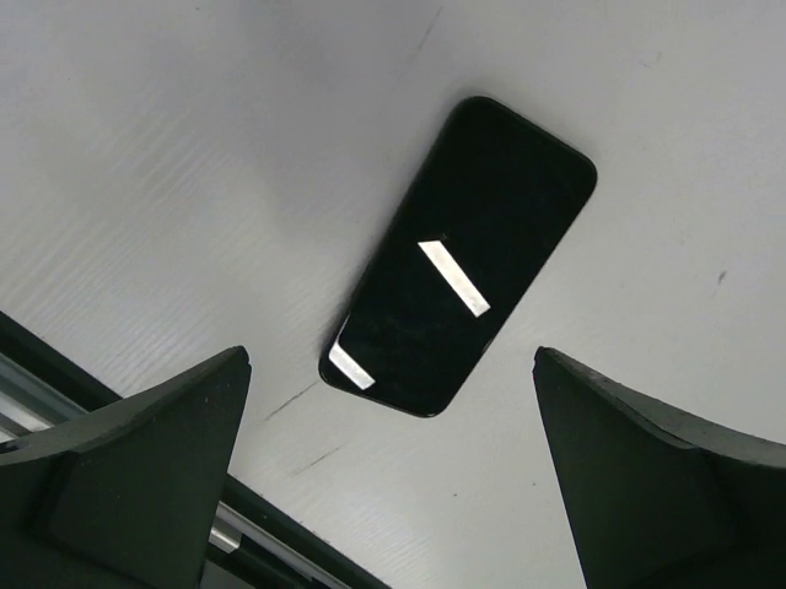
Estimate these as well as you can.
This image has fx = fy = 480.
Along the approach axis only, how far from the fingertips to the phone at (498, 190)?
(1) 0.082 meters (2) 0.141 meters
1
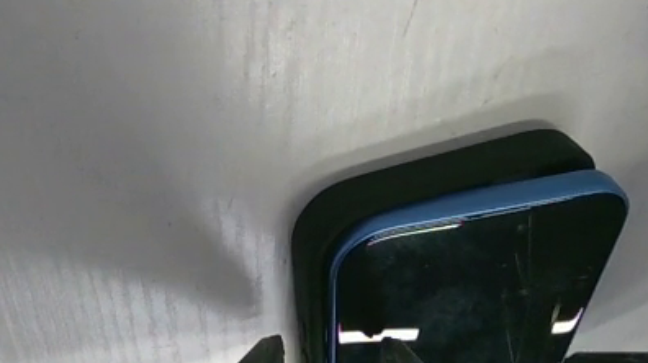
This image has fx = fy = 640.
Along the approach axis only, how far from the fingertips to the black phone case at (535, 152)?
0.028 meters
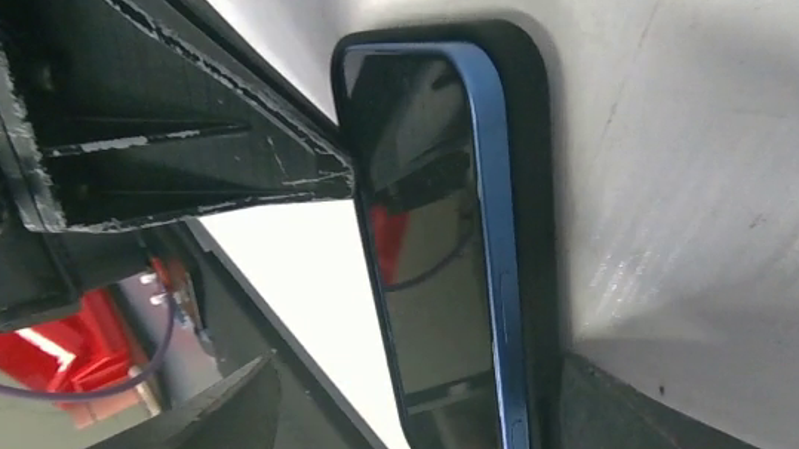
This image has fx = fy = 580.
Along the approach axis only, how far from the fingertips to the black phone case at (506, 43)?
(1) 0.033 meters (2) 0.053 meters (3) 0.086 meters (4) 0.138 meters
1
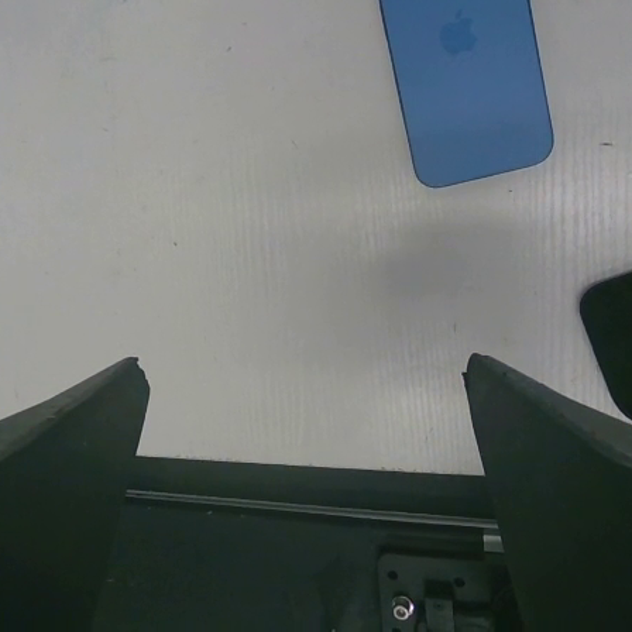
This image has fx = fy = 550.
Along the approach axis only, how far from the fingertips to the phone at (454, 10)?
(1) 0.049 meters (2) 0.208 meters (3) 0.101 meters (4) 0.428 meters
2
